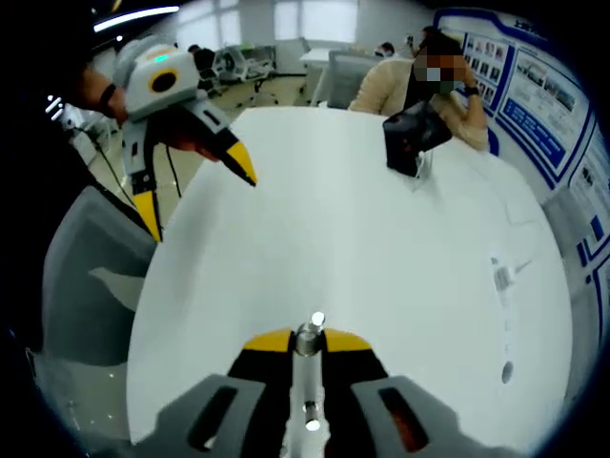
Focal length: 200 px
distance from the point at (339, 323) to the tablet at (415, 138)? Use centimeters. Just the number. 36
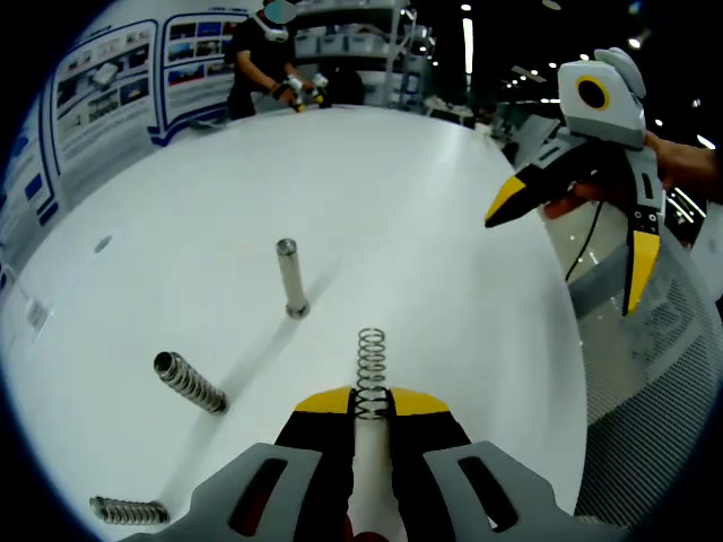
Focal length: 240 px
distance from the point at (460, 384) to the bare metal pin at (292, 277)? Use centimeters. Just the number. 12
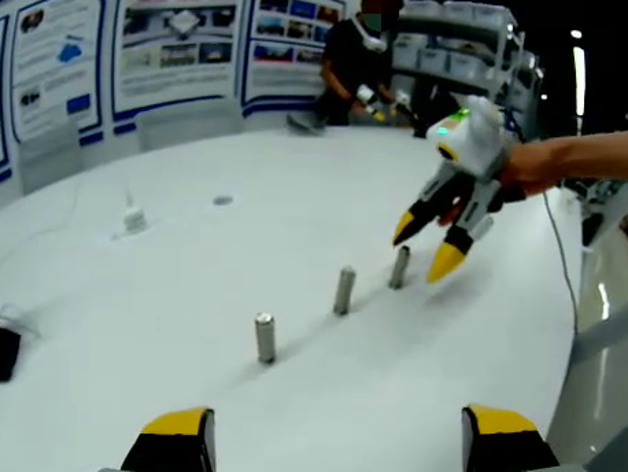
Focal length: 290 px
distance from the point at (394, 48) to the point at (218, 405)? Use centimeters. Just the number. 306
